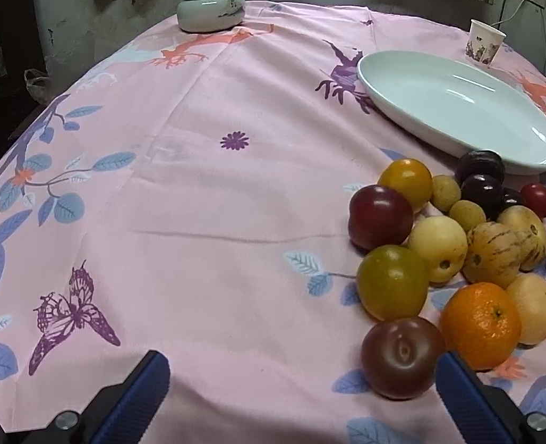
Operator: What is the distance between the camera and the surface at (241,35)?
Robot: 49.6 cm.
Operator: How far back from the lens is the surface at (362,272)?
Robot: 15.8 cm.
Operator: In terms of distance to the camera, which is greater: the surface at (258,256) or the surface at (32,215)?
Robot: The surface at (32,215).
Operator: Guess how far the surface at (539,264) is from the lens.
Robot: 18.4 cm.
